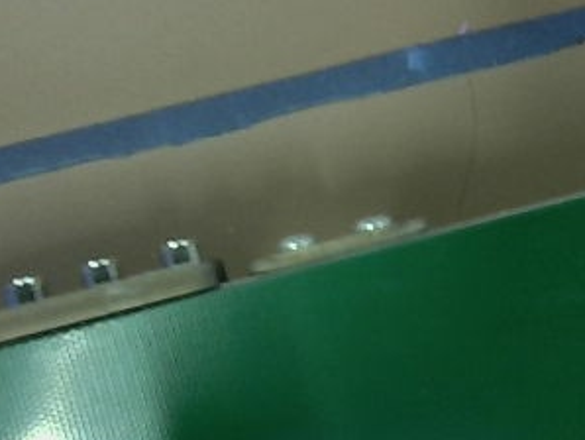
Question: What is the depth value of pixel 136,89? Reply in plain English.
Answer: Looking through the camera, pixel 136,89 is about 9.4in away.

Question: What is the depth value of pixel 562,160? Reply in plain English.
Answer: Looking through the camera, pixel 562,160 is about 9.4in away.

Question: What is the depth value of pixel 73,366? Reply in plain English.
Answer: Looking through the camera, pixel 73,366 is about 6.5in away.

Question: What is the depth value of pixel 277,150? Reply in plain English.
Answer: Looking through the camera, pixel 277,150 is about 9.5in away.

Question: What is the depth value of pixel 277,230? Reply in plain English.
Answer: Looking through the camera, pixel 277,230 is about 9.4in away.

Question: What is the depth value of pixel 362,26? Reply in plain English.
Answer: Looking through the camera, pixel 362,26 is about 9.4in away.

